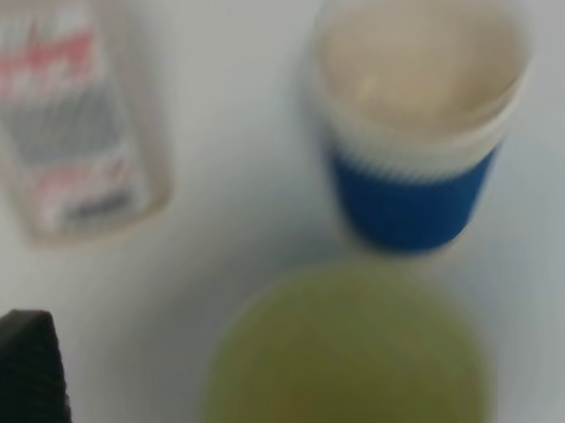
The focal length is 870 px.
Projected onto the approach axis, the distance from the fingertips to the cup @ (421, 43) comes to 239 millimetres.
